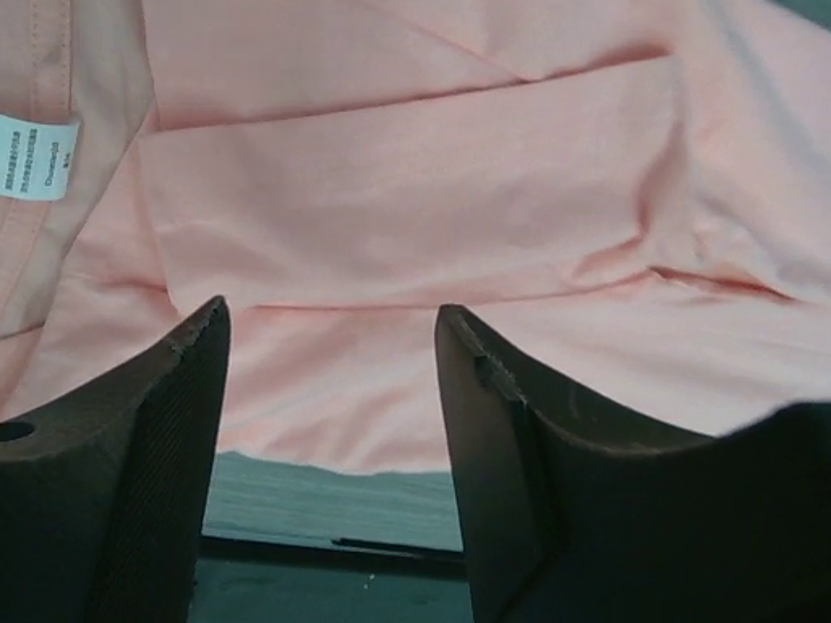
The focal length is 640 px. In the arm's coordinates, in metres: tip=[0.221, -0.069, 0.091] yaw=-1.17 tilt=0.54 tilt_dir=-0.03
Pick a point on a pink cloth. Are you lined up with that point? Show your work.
Pink cloth: pixel (379, 84)
Spot straight below the gripper: (282, 206)
Error right in the picture ≈ 0.034 m
Error up in the picture ≈ 0.041 m
Picture right, in the arm's axes = (cos(yaw), sin(yaw)) = (cos(-1.17), sin(-1.17)) = (0.390, -0.921)
Picture up, in the arm's axes = (-sin(yaw), cos(yaw)) = (0.921, 0.390)
Move = error right × picture right + error up × picture up = 0.034 × (0.390, -0.921) + 0.041 × (0.921, 0.390) = (0.051, -0.015) m
Target = tip + move = (0.221, -0.069) + (0.051, -0.015) = (0.272, -0.084) m
Length of the move = √(0.051² + (-0.015)²) = 0.053 m
Lined up (within 0.02 m)? 0.053 ≥ 0.02, so no
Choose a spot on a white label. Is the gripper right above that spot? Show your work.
White label: pixel (2, 154)
Spot straight below the gripper: (282, 206)
Error right in the picture ≈ -0.082 m
Error up in the picture ≈ 0.026 m
Picture right, in the arm's axes = (cos(yaw), sin(yaw)) = (cos(-1.17), sin(-1.17)) = (0.390, -0.921)
Picture up, in the arm's axes = (-sin(yaw), cos(yaw)) = (0.921, 0.390)
Move = error right × picture right + error up × picture up = -0.082 × (0.390, -0.921) + 0.026 × (0.921, 0.390) = (-0.008, 0.086) m
Target = tip + move = (0.221, -0.069) + (-0.008, 0.086) = (0.213, 0.017) m
Length of the move = √((-0.008)² + 0.086²) = 0.086 m
Lined up (within 0.02 m)? 0.086 ≥ 0.02, so no
